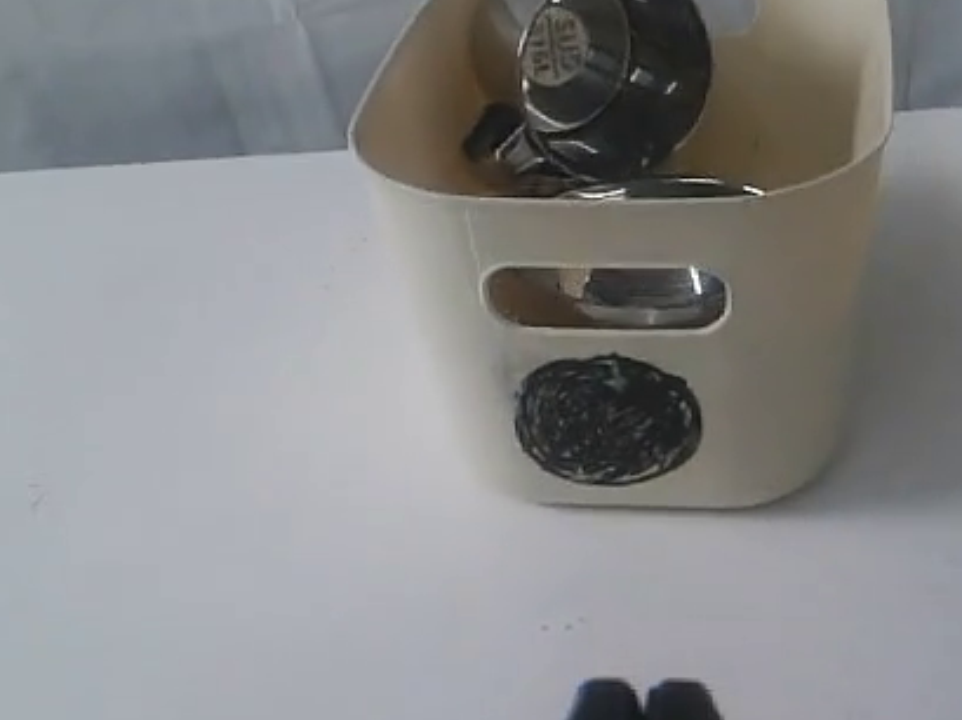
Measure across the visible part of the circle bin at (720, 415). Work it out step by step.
Physical size ≈ 15.7 cm
Opposite edges: (384, 225), (873, 225)
Apparent size = 873 - 384 = 489 px
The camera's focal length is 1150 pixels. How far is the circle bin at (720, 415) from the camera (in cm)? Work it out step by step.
Depth = focal length · physical size / apparent size = 1150 · 15.7 / 489 = 36.9 cm
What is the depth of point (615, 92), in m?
0.463
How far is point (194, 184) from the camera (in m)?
0.671
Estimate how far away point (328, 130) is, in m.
0.760
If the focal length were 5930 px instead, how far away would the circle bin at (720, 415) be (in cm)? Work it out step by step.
Depth = focal length · physical size / apparent size = 5930 · 15.7 / 489 = 190.4 cm
